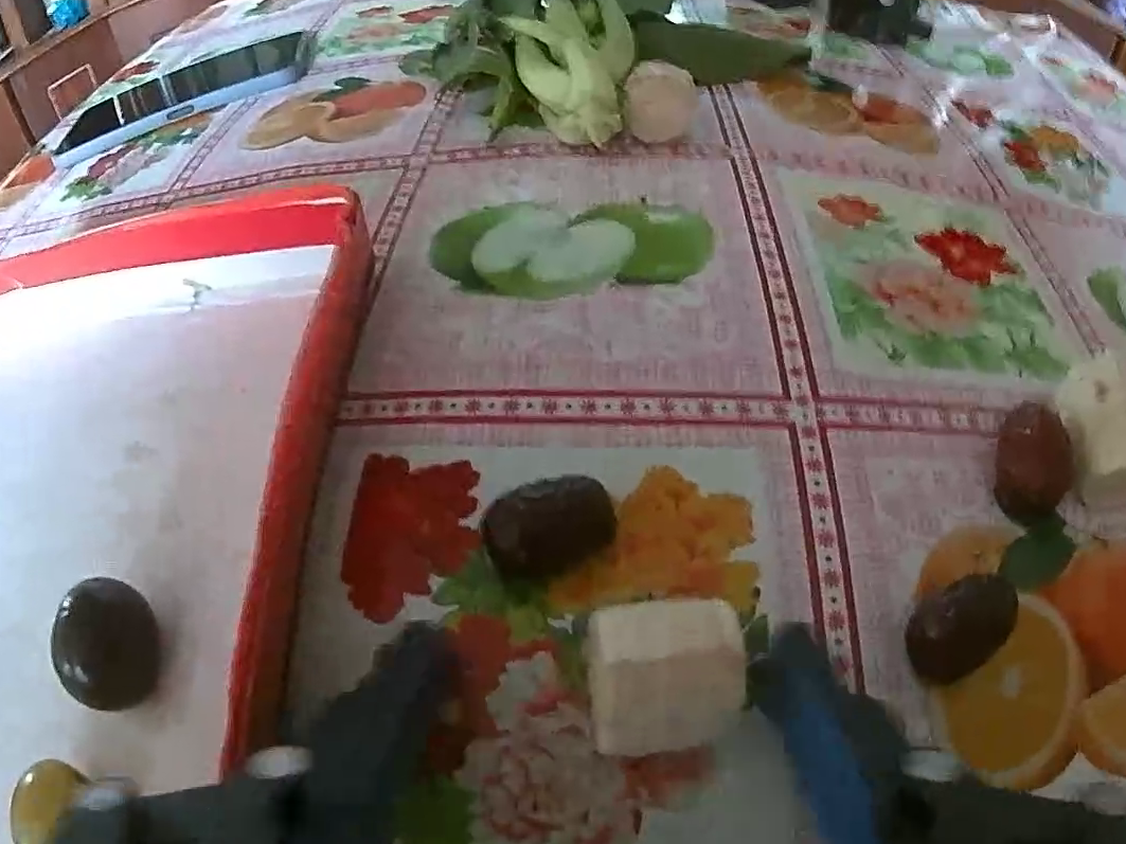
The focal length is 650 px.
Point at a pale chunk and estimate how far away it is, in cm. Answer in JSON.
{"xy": [664, 665], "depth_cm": 9.6}
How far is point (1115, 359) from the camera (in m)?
0.134
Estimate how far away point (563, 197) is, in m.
0.201
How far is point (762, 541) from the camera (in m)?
0.135
